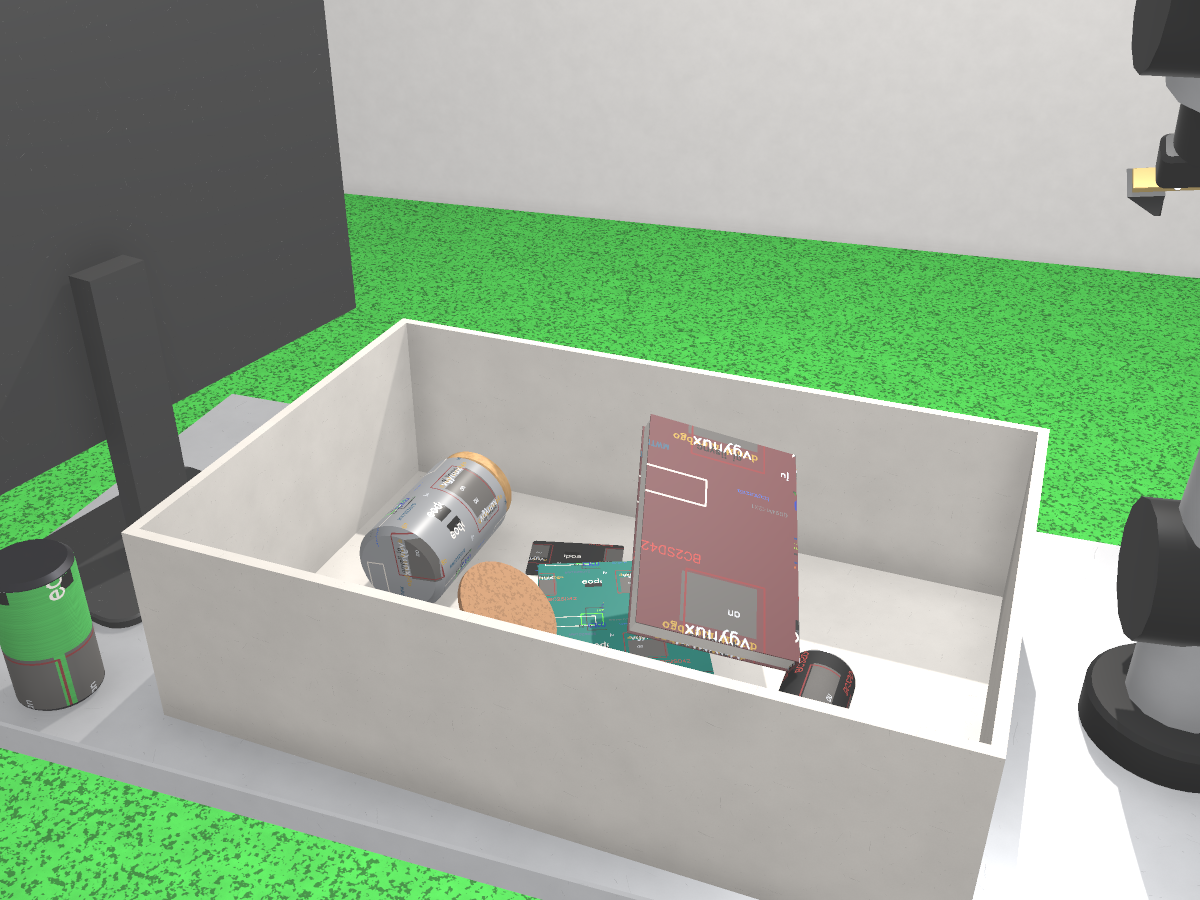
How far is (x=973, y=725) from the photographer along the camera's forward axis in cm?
91.8

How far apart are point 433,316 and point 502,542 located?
263.3cm

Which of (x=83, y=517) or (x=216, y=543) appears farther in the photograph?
(x=83, y=517)

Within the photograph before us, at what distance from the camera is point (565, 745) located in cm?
77.9

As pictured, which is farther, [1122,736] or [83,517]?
[83,517]

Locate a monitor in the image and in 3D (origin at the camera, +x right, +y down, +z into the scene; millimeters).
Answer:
[154, 233], at (-384, -186, 1032)

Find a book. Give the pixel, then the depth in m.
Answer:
(716, 546), 0.925 m

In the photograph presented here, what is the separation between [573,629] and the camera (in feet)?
3.161

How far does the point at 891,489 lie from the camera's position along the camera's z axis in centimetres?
104.9

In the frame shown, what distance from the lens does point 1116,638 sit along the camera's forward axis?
101.4 cm

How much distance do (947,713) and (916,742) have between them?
275 mm

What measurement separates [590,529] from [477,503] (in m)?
0.133

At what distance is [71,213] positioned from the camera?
3.134 feet

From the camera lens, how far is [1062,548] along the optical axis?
3.704 ft

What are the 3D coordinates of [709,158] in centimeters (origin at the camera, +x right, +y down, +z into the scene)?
(38.7, -103.0, 423.7)

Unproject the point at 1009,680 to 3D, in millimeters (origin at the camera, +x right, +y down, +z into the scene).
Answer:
(243, 137, 712)

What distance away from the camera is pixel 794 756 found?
0.711m

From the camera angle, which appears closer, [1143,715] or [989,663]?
[1143,715]

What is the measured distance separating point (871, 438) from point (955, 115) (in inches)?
127.68
